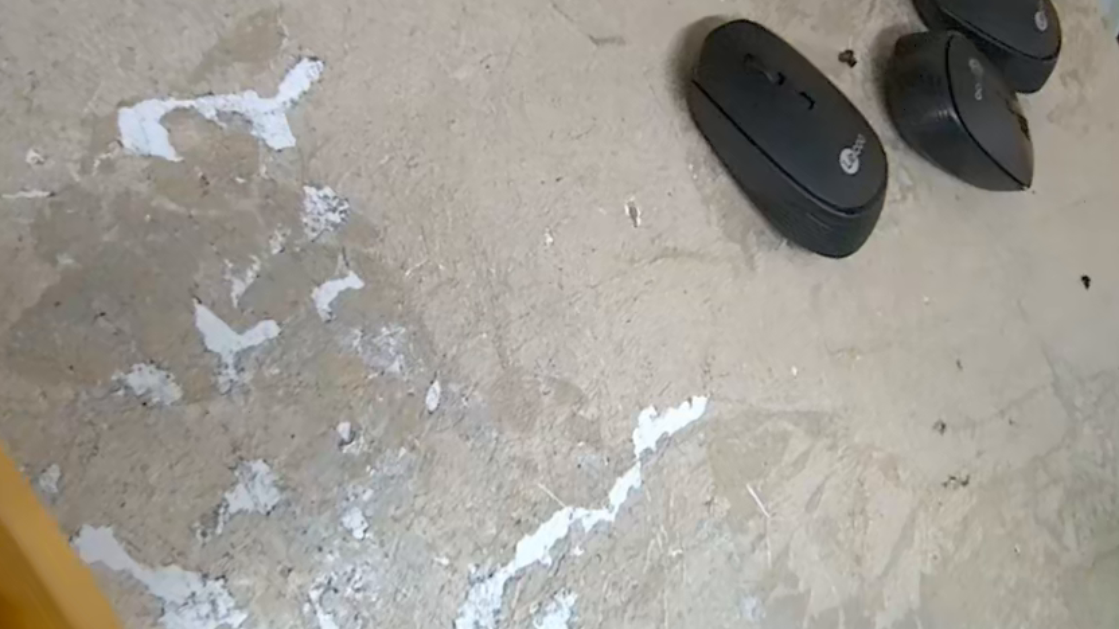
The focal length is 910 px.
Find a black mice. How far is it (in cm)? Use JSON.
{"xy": [787, 129], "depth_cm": 33.7}
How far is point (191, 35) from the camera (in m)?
0.25
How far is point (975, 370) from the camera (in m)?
0.40
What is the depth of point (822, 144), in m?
0.34
